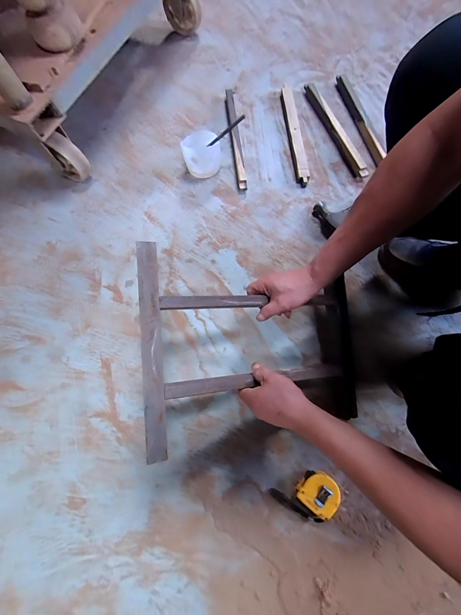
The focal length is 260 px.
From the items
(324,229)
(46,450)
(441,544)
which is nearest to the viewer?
(441,544)

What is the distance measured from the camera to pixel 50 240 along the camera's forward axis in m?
0.68

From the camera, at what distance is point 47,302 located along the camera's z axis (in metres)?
0.62

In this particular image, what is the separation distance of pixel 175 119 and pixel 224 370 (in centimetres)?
76.0

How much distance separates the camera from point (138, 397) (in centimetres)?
55.7

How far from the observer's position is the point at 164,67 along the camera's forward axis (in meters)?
0.86

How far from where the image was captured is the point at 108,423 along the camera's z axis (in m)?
0.55

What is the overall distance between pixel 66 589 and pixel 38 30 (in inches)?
42.09

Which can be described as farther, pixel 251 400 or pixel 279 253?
pixel 279 253

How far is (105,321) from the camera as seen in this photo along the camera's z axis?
60.8 cm

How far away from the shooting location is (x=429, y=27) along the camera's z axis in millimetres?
829

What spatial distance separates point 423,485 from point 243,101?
0.97 meters

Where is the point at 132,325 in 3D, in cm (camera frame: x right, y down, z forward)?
(-22.8, 4.2, 60.5)

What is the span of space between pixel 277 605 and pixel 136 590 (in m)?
0.25

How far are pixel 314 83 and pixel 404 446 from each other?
1000 mm

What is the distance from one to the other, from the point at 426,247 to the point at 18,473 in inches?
38.87

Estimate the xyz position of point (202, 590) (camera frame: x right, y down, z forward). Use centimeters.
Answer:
(-5.0, 49.8, 46.2)

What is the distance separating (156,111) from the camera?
31.61 inches

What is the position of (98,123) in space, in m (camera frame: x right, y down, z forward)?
(-0.395, -0.551, 0.778)

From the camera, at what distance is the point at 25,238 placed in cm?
67.9

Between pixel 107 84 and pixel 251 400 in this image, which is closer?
pixel 251 400

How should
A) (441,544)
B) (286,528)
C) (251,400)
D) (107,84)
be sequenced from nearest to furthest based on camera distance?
(441,544)
(251,400)
(286,528)
(107,84)

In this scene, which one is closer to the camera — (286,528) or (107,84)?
(286,528)
